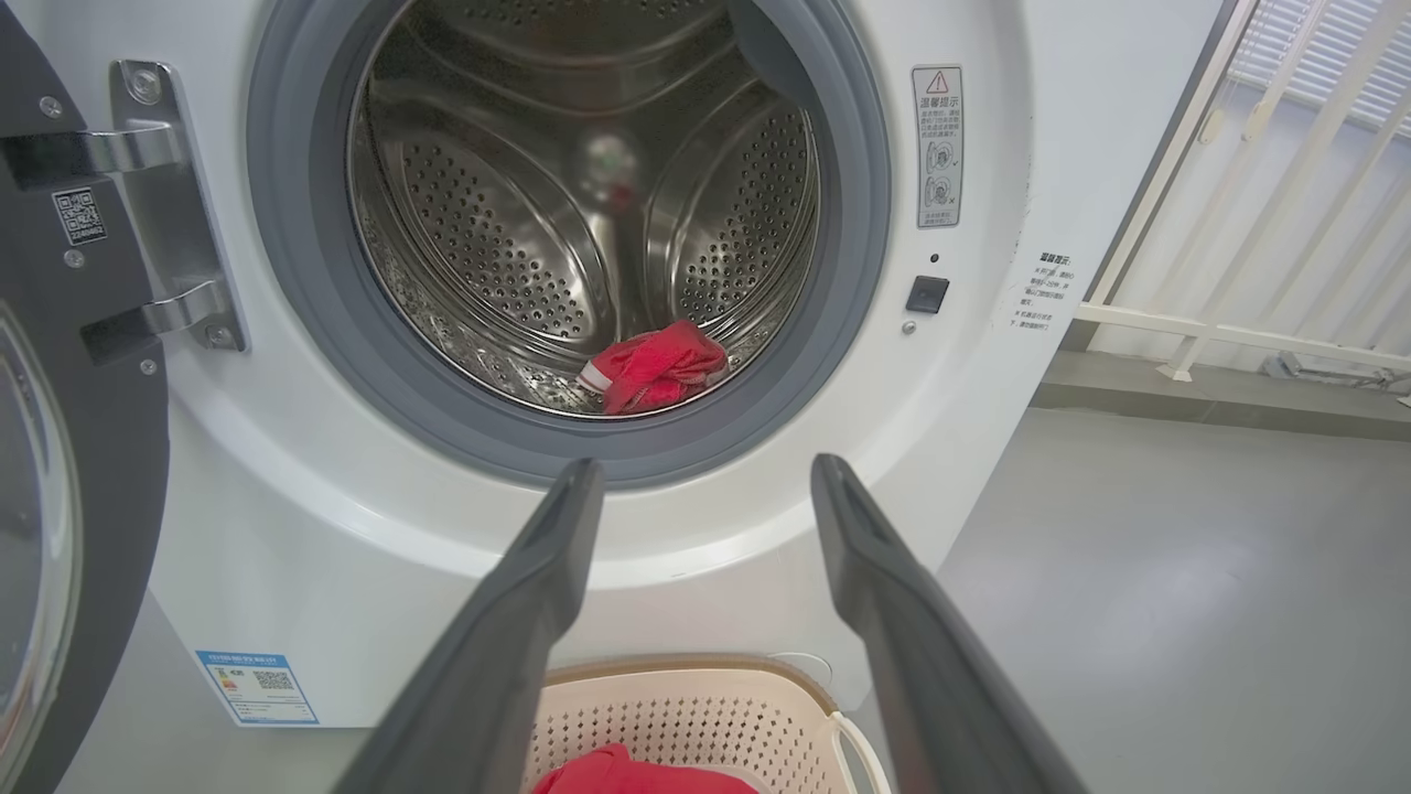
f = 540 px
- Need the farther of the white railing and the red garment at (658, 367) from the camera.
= white railing
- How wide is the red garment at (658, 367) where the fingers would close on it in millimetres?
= 58
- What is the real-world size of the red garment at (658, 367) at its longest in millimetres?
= 100
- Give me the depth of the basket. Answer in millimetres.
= 454
